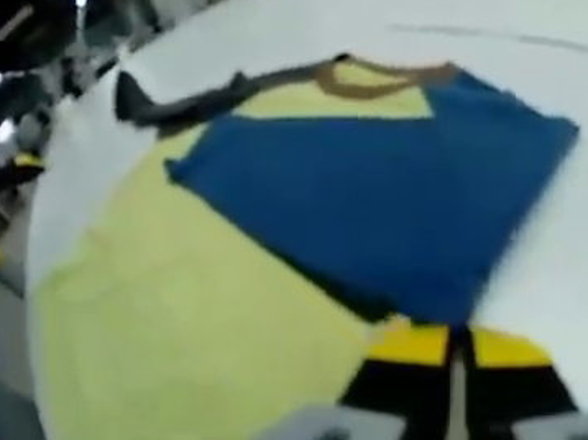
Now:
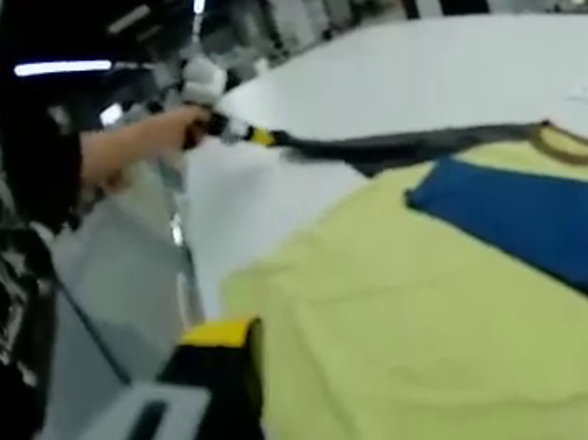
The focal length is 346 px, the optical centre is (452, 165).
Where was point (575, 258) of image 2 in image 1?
[320, 234]
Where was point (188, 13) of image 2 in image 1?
[70, 8]
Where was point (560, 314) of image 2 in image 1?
[287, 327]
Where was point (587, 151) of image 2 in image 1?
[383, 81]
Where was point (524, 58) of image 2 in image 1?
[360, 0]
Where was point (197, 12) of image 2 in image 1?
[80, 5]
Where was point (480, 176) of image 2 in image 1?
[247, 130]
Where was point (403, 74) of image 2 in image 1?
[234, 36]
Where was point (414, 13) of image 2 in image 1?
out of view
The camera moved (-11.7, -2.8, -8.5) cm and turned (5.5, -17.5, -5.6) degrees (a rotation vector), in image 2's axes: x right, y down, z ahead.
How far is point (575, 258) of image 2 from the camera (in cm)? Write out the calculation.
Same point in image 1: (320, 234)
Lens distortion: too large to triangulate
Depth by eye ≈ 25.7 cm
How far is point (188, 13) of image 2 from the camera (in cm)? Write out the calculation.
Same point in image 1: (70, 8)
Lens distortion: too large to triangulate
Depth by eye ≈ 376.1 cm
